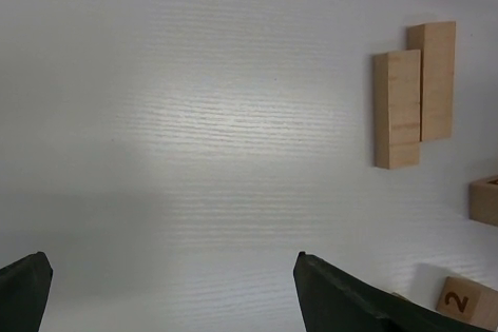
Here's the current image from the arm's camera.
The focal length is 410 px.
1. Distance the end effector must still advance to draw even with the narrow block at [399, 67]? Tell me briefly.
Around 0.155m to go.
2. need to line the fingers up with the narrow block at [399, 67], which way, left or right? Tell me briefly.
Right.
3. fingers to the short light-brown wooden cube at [495, 197] how far
Tell me briefly.
0.273m away.
